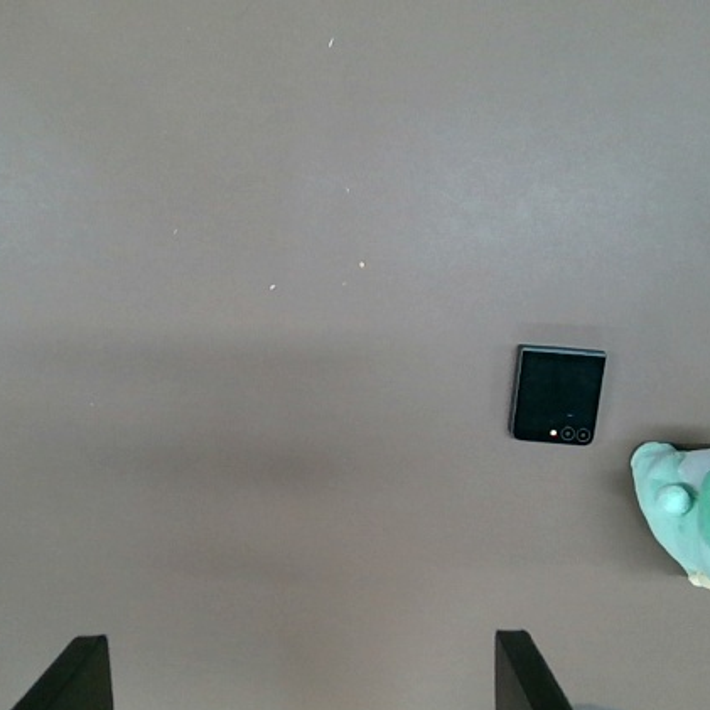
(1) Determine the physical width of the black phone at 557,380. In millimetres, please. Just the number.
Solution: 71
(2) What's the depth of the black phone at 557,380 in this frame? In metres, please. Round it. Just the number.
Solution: 0.56
